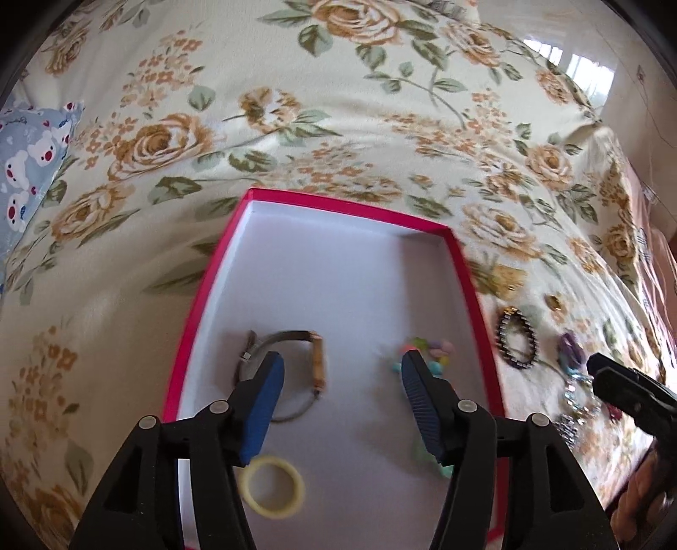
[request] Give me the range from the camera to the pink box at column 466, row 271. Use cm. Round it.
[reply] 22 cm
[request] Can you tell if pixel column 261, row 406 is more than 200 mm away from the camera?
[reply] no
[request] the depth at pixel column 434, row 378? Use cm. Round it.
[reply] 9 cm
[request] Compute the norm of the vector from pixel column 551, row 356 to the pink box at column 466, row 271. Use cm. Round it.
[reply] 14 cm
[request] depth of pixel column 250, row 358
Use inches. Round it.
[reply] 6 in
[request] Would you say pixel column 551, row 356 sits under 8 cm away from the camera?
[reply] no
